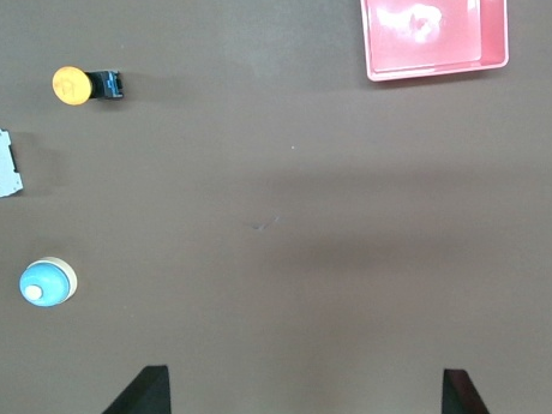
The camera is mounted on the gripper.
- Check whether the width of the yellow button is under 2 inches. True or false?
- true
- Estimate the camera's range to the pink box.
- roughly 20.5 inches
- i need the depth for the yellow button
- roughly 18.8 inches
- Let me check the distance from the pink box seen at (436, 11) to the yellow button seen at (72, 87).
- roughly 15.8 inches
